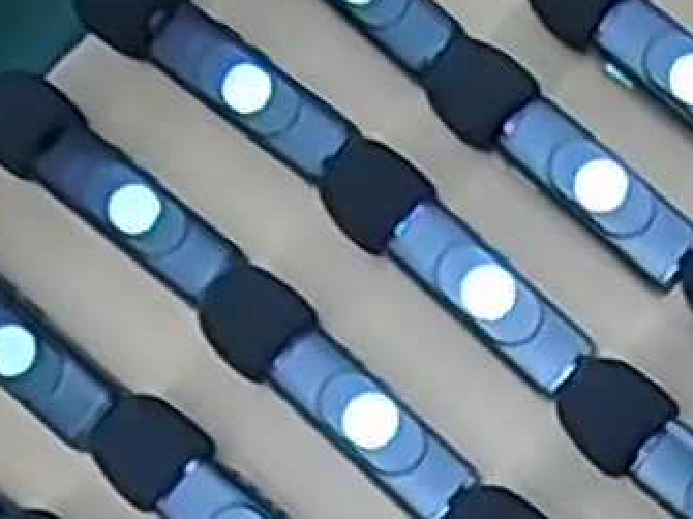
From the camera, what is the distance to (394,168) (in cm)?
31.2

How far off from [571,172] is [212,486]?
94mm

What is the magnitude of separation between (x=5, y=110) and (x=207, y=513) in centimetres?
9.5

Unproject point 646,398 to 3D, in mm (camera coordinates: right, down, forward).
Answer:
(58, 27, 288)

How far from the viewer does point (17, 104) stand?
0.33m

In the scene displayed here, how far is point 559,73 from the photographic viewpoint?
0.32 metres

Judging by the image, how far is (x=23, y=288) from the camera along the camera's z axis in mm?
331

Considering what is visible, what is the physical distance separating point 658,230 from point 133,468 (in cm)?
11.4

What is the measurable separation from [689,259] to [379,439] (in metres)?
0.07

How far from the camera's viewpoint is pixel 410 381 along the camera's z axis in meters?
0.31

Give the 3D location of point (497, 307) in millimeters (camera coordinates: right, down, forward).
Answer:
(29, 9, 296)

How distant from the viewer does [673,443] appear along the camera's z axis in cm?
28.4

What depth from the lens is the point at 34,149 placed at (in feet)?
1.06

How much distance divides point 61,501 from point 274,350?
0.05 m

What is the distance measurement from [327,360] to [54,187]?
68 millimetres

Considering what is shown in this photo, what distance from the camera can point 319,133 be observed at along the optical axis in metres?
0.32

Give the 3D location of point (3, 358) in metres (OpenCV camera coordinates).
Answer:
(-0.067, 0.020, 0.311)

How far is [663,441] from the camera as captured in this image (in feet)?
0.93
